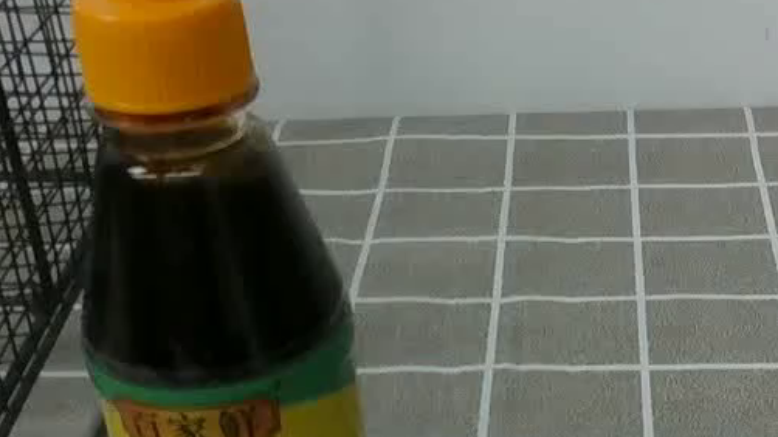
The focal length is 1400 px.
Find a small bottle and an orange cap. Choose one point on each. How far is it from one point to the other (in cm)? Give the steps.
Small bottle: pixel (216, 309), depth ≈ 27.3 cm
Orange cap: pixel (161, 30), depth ≈ 24.8 cm
Offset across the image ≈ 4.8 cm
Depth offset = 27.3 − 24.8 = 2.5 cm
Total distance = √(offset across the image² + depth offset²) = √(4.8² + 2.5²) = 5.4 cm
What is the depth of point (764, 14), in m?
0.55
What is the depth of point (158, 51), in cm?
25.0
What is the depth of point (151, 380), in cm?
27.7
